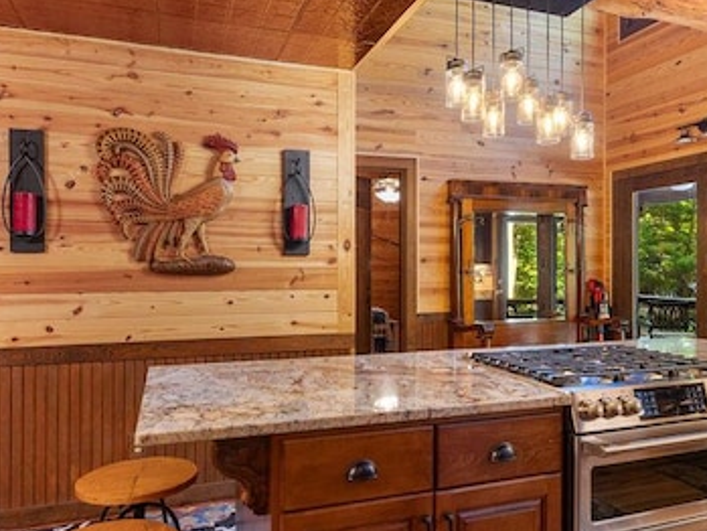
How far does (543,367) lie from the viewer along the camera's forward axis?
6.59 ft

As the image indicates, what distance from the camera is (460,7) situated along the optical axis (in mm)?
5275

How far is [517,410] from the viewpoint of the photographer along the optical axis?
167 centimetres

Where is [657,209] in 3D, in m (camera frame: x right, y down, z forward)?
(2.84, -0.51, 5.20)

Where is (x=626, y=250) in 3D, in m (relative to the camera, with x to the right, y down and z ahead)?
(2.67, -0.14, 5.45)

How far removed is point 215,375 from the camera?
205cm

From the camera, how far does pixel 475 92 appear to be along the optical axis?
2.53 m

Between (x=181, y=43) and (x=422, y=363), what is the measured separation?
2241 mm

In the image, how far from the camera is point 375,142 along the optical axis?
491 centimetres

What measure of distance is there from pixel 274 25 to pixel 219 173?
33.8 inches

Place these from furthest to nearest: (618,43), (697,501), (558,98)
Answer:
(618,43), (558,98), (697,501)

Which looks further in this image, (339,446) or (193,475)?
(193,475)

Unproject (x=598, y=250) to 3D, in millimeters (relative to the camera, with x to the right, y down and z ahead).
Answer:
(2481, -146, 5645)

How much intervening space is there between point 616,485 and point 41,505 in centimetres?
284

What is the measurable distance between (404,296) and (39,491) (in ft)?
10.1

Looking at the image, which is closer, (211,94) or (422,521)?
(422,521)

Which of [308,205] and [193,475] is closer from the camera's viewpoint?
[193,475]

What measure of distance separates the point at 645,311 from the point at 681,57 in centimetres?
229

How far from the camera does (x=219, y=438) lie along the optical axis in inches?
54.6

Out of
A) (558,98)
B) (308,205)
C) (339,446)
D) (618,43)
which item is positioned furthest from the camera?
(618,43)

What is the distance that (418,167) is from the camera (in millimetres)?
5033

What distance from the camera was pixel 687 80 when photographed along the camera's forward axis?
4.87 m

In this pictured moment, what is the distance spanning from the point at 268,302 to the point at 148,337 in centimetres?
70
